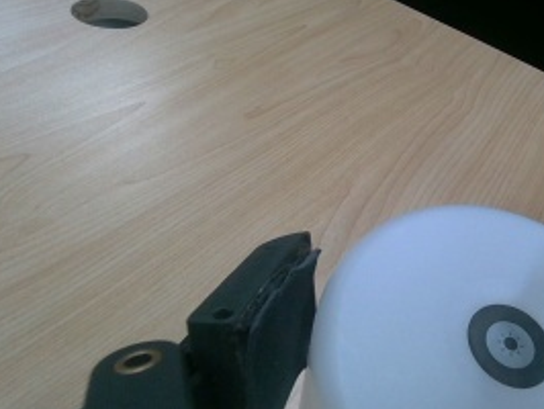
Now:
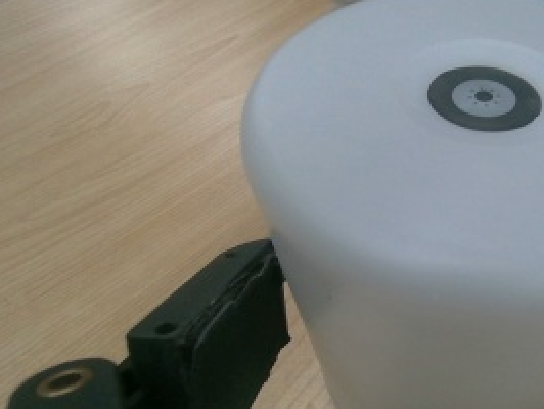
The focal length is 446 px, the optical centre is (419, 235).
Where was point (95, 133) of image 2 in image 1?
out of view
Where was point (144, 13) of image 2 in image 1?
[22, 57]
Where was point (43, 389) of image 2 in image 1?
on the gripper
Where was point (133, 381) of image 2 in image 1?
on the gripper
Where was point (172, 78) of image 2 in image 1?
[61, 151]
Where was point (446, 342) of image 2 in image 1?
out of view
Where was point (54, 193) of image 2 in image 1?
out of view
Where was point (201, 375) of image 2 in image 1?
on the gripper
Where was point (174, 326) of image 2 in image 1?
on the gripper
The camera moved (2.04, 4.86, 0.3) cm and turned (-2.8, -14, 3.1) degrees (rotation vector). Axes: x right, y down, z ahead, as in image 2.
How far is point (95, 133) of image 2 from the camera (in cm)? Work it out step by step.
In image 1: out of view, so can't triangulate
Estimated depth: about 24.5 cm
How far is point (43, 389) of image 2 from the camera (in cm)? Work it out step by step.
In image 1: it moves with the camera, so can't triangulate
Estimated depth: about 5.8 cm
